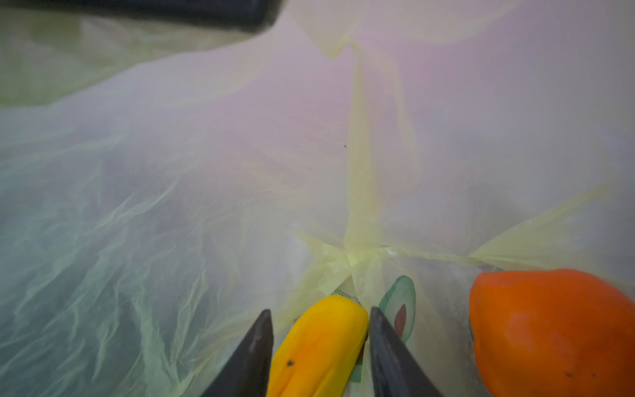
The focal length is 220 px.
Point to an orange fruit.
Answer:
(550, 327)

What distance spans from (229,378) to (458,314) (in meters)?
0.180

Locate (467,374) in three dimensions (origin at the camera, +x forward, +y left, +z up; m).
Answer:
(0.150, -0.100, -0.114)

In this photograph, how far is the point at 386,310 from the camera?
0.167 m

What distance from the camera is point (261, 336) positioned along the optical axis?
0.077 m

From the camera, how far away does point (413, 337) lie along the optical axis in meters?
0.176

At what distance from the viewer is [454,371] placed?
0.504ft

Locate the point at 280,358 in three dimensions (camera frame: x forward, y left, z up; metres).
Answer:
(0.132, 0.023, -0.092)

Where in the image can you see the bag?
(172, 206)

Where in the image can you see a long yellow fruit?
(319,343)

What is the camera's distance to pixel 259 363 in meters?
0.074

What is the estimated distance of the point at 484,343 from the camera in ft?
0.416

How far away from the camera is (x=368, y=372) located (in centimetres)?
16.3

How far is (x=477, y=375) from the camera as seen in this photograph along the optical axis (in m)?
0.148
